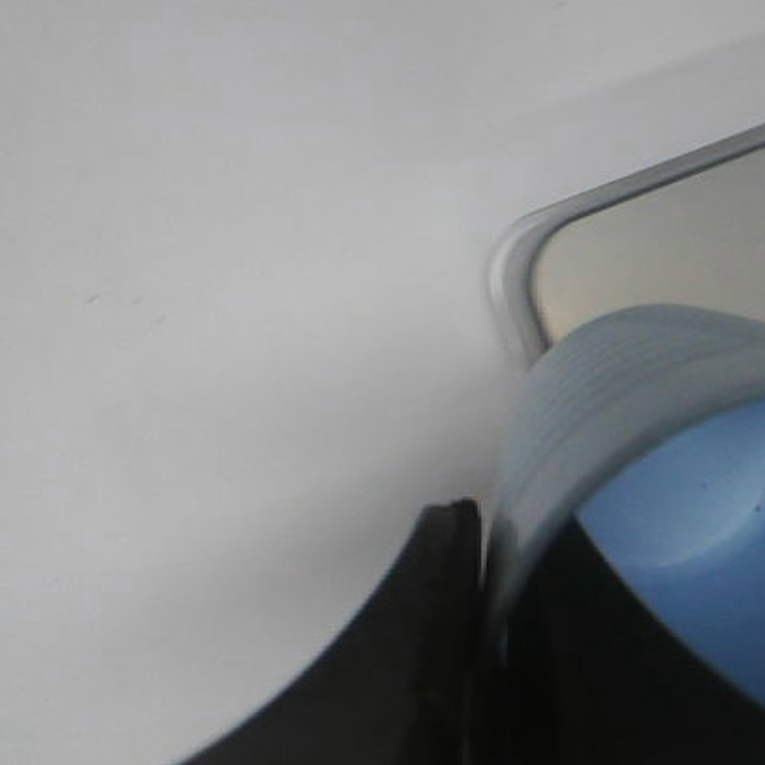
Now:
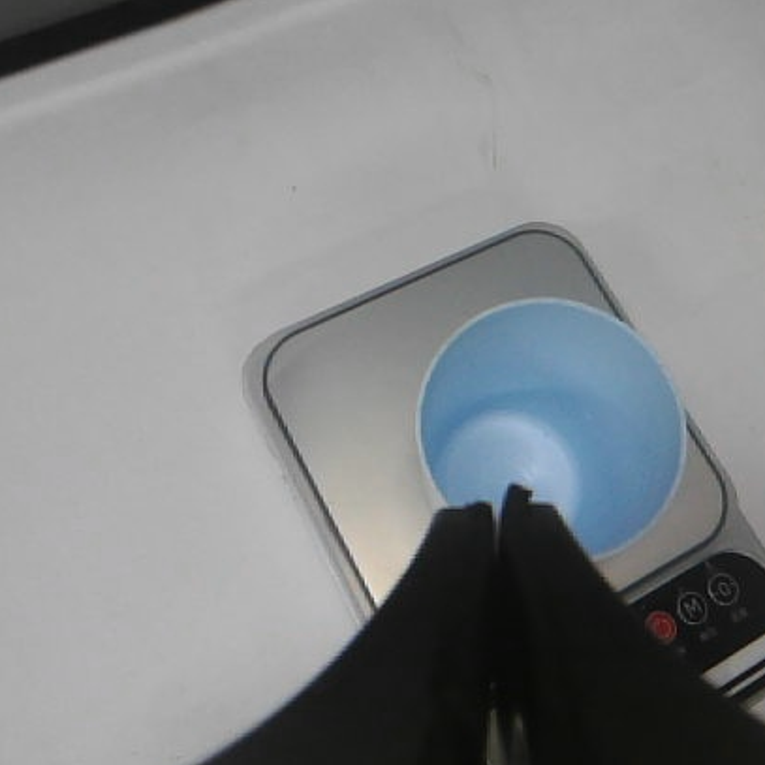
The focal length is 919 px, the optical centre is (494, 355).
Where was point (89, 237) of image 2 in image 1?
[302, 48]
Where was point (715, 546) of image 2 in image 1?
out of view
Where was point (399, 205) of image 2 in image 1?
[686, 42]
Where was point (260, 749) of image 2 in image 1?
on the gripper
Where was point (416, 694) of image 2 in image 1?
on the gripper
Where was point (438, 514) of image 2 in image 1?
on the gripper
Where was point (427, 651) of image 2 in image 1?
on the gripper
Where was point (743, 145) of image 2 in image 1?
out of view
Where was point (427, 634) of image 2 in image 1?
on the gripper
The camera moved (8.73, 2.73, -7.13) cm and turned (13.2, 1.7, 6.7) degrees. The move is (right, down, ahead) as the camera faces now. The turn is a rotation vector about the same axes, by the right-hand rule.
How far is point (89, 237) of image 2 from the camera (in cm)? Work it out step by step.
In image 1: (302, 48)
Lens distortion: small
Corrected for the turn = (302, 48) rotated by (-13.2, -1.7, -6.7) degrees = (261, 293)
Parallax in x = 261 - 89 = 172 px
Pixels from centre = 261 - 494 = -233 px
Depth = (focal length × move right - pixels from centre × move ahead) / parallax = (919 × 8.73 - (-233) × (-7.13)) / 172 = (8022.87 - 1661.29) / 172 = 6361.58 / 172 = 37.0 cm
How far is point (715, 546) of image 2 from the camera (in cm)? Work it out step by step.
In image 1: out of view, so can't triangulate
Estimated depth ≈ 34.7 cm
